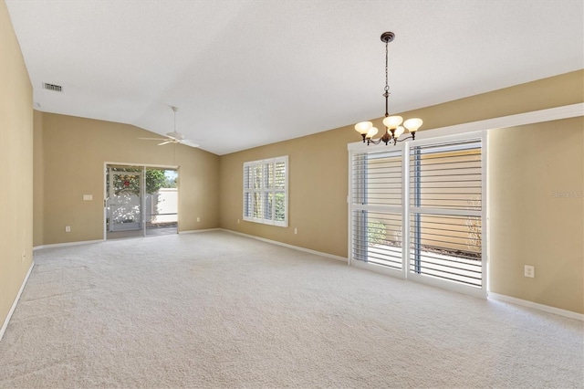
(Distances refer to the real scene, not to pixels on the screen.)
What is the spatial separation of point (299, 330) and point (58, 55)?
454 centimetres

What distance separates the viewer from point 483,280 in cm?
343

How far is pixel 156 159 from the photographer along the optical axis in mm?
7867

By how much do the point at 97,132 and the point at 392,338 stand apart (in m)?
7.80

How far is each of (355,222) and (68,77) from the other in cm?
520

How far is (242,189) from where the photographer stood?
8.13m

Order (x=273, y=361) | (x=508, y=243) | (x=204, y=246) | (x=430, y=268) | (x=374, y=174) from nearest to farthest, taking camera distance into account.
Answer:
(x=273, y=361) → (x=508, y=243) → (x=430, y=268) → (x=374, y=174) → (x=204, y=246)

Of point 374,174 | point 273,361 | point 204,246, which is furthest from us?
point 204,246

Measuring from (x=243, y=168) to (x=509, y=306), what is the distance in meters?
6.58

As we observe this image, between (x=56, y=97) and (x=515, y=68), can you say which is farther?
(x=56, y=97)

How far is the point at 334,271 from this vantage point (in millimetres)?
4543

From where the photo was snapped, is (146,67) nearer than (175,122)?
Yes

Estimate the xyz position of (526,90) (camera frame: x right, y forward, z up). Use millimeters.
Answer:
(2644, 3145, 1170)

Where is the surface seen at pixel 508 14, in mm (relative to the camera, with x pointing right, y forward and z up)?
(1811, 2326, 1506)

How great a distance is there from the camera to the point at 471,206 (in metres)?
3.58

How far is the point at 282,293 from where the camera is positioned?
3.57 meters

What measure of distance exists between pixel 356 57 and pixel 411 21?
0.73 meters

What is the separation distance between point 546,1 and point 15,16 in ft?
16.2

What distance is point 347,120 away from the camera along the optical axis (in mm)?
4906

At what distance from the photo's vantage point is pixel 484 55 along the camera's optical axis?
9.27 ft

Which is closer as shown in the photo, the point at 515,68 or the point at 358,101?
the point at 515,68

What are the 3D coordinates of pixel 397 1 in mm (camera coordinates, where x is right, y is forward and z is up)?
(881, 2326, 1613)

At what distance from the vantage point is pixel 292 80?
3.90m
